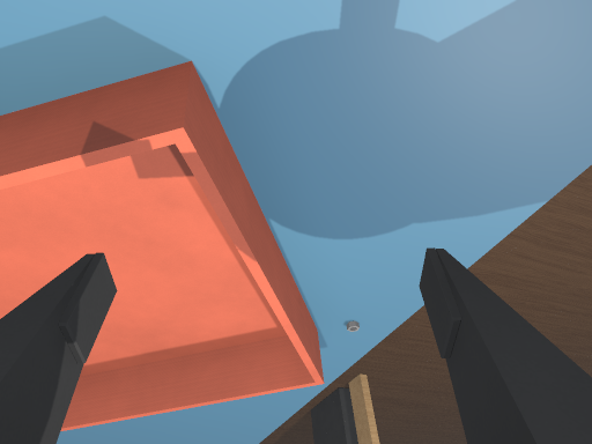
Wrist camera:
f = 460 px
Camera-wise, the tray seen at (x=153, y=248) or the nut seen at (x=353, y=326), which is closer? The tray.
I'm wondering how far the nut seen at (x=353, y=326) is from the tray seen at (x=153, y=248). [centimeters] 18.8 cm.
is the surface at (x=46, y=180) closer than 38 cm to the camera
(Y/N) Y.
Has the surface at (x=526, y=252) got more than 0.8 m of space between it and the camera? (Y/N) Y.
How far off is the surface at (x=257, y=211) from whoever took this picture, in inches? 10.6 in.
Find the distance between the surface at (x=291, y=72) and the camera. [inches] 8.4 in.
